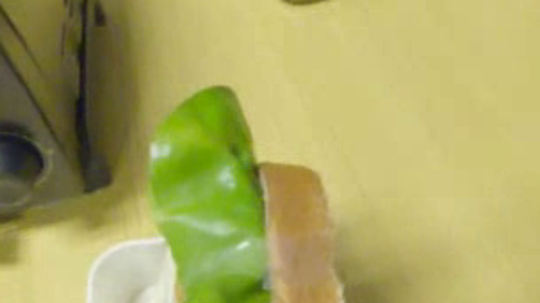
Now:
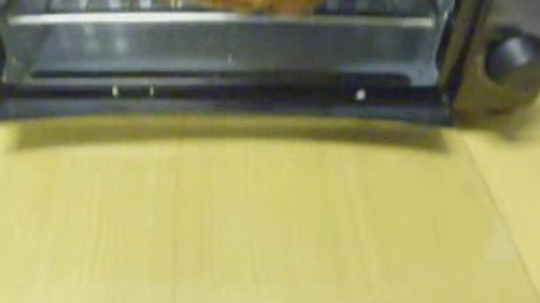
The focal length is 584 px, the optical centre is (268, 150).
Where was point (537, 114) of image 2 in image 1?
[140, 178]
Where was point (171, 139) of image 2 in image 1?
out of view
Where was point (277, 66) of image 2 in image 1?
out of view
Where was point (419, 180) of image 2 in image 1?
out of view
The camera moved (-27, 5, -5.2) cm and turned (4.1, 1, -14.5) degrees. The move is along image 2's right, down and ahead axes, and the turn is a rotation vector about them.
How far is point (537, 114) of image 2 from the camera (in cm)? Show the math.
In image 1: (140, 178)
Lens distortion: too large to triangulate
Depth by eye ≈ 37.6 cm
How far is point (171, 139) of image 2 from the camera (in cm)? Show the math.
In image 1: out of view, so can't triangulate
Depth by eye ≈ 34.1 cm
